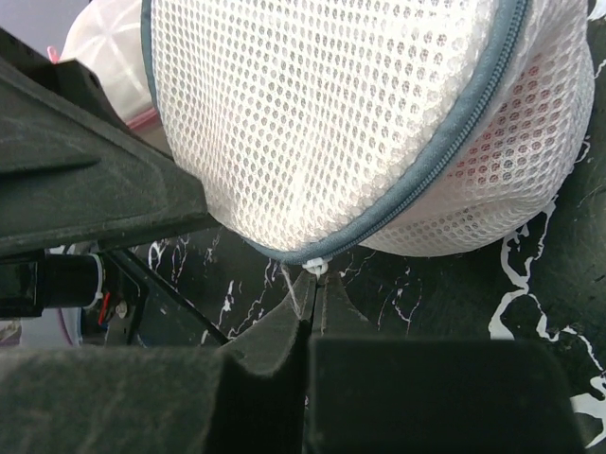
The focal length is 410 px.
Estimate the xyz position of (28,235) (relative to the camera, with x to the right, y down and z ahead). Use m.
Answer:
(-0.081, 0.002, 0.128)

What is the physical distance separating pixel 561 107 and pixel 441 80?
0.150 feet

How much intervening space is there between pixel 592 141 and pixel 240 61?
0.161 meters

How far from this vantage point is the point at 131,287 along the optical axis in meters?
0.464

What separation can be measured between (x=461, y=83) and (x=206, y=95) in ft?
0.298

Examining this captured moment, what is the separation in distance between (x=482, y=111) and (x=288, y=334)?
0.067 meters

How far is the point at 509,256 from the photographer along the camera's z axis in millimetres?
199

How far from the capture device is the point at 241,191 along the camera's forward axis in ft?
0.468

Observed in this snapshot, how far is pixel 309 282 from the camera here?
12.6 centimetres

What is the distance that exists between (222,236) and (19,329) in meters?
0.568

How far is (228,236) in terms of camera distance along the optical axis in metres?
0.362

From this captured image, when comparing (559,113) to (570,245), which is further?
(570,245)

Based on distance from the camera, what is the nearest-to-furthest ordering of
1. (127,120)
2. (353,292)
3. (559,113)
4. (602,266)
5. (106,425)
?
(106,425), (559,113), (602,266), (353,292), (127,120)

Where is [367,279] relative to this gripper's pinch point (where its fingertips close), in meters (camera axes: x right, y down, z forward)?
(0.036, 0.014, 0.108)

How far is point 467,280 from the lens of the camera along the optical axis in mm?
213

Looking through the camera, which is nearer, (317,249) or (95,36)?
(317,249)

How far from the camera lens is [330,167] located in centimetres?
11.9

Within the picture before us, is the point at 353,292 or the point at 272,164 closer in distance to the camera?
the point at 272,164

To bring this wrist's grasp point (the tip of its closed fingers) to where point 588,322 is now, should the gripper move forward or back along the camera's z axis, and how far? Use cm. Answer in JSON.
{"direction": "forward", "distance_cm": 2.3}

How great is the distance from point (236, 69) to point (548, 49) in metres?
0.093

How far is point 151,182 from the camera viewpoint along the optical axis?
0.133 meters

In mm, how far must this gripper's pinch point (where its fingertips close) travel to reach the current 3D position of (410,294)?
106

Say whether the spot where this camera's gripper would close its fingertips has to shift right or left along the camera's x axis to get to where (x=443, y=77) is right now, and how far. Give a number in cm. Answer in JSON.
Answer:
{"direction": "right", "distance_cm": 2.7}

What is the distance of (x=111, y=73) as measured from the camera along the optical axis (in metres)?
0.304

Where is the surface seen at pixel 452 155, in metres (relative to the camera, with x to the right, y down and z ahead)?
(0.037, -0.018, 0.099)

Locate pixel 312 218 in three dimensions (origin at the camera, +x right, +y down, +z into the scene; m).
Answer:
(0.003, -0.002, 0.125)

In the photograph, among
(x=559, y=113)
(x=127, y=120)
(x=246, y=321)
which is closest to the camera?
(x=559, y=113)
